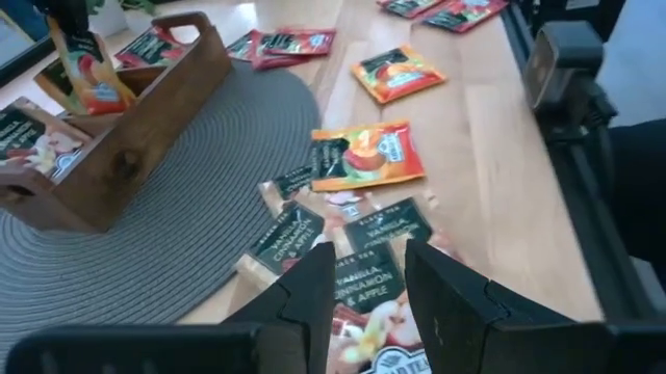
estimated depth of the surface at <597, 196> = 0.18 m.
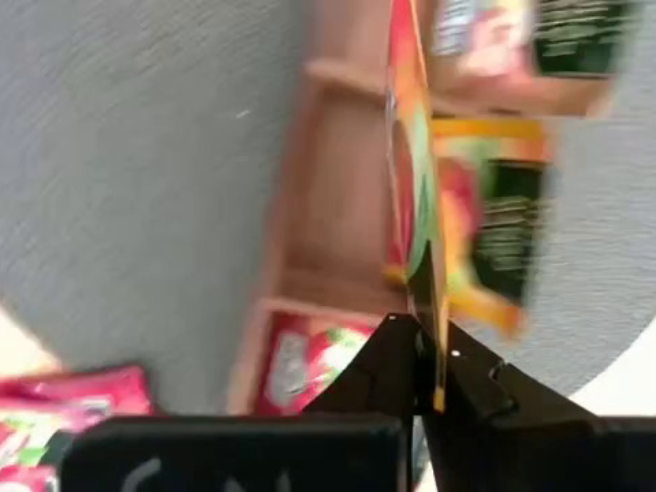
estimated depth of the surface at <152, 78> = 0.18 m.
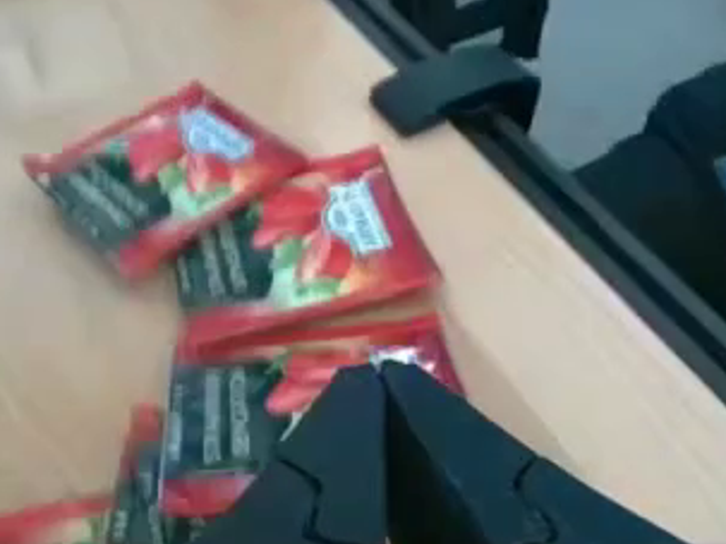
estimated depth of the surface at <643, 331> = 0.22 m.
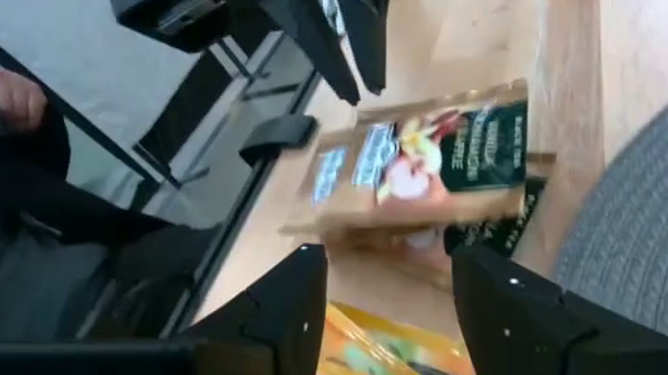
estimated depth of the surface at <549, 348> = 0.06 m.
